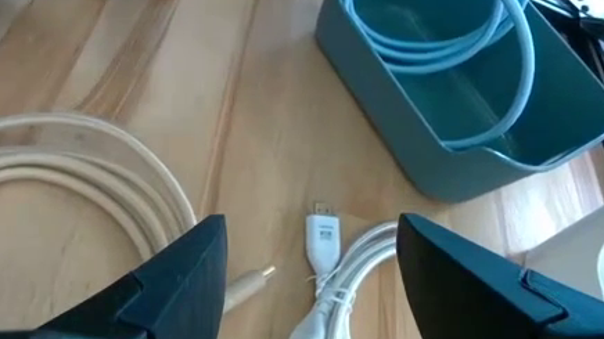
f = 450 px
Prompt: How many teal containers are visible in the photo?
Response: There is one teal container.

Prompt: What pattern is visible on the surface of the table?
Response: Wood grain

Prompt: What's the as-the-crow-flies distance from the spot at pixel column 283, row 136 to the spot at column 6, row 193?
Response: 16.0 cm

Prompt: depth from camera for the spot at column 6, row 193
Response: 21.8 cm

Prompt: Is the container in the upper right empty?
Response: No, the container is not empty.

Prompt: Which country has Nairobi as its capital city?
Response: Kenya

